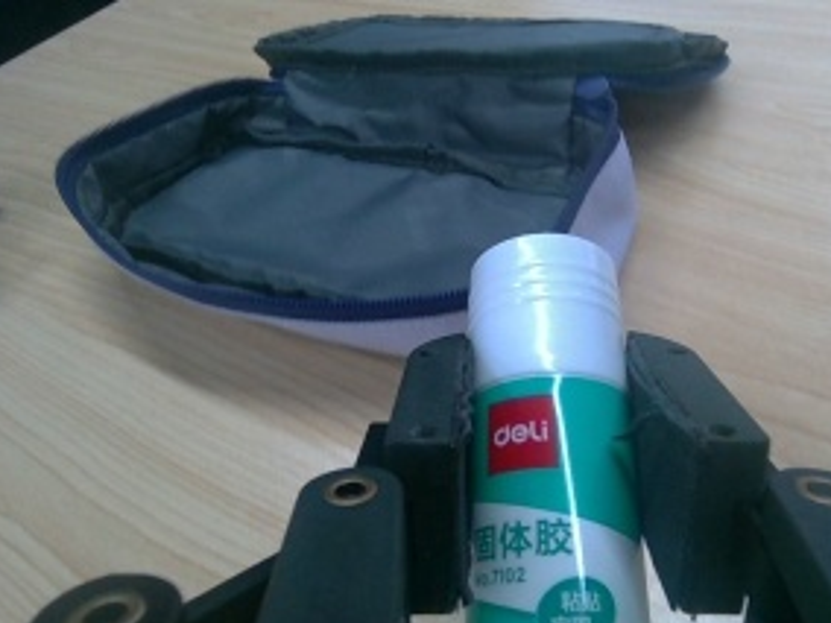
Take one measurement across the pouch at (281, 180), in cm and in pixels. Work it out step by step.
True size ≈ 21.5 cm
Edge pixels: (56, 175), (633, 190)
Apparent size = √((633 − 56)² + (190 − 175)²) = 577 px
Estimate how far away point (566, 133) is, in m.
0.247
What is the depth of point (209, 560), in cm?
18.1
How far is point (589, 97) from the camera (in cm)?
23.6
